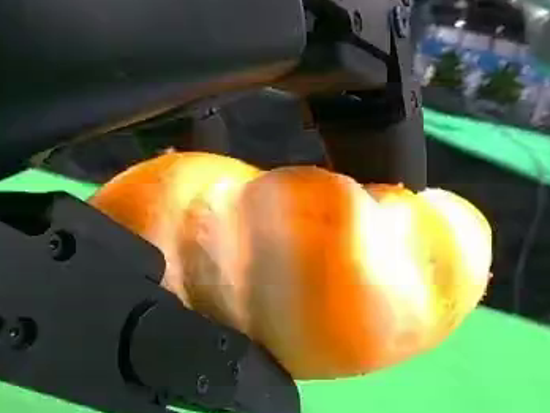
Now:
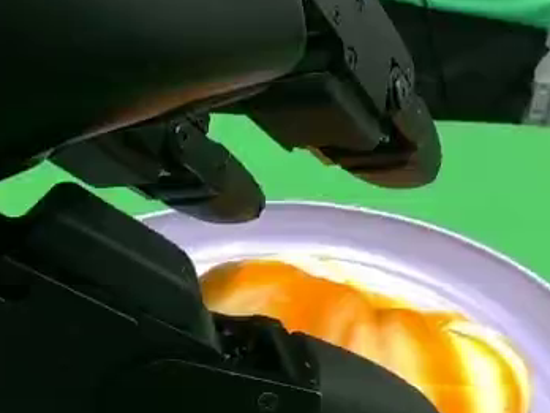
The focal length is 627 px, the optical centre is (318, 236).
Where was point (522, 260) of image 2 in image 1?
out of view
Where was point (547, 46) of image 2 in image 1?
out of view
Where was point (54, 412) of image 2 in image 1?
on the gripper
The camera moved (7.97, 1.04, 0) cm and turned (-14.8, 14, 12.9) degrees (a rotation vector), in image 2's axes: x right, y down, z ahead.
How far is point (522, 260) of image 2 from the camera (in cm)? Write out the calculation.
Same point in image 1: out of view, so can't triangulate
Estimated depth ~ 30.1 cm
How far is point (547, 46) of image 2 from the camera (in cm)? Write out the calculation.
Same point in image 1: out of view, so can't triangulate
Estimated depth ~ 91.1 cm
